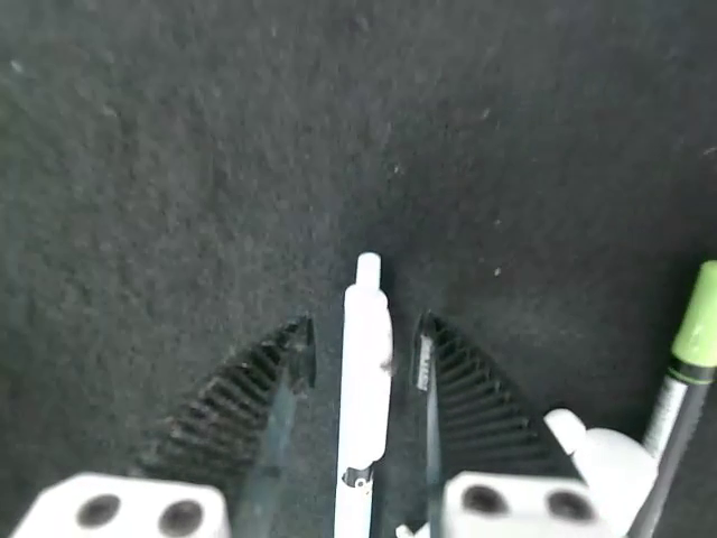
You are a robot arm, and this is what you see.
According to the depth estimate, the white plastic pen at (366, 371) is 0.126 meters from the camera.
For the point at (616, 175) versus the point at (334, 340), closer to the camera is the point at (616, 175).
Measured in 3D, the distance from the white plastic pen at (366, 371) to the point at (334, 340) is 0.021 meters.
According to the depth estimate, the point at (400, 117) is 0.120 meters from the camera.
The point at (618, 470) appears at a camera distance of 0.144 meters.
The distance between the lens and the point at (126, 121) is 0.123 meters.
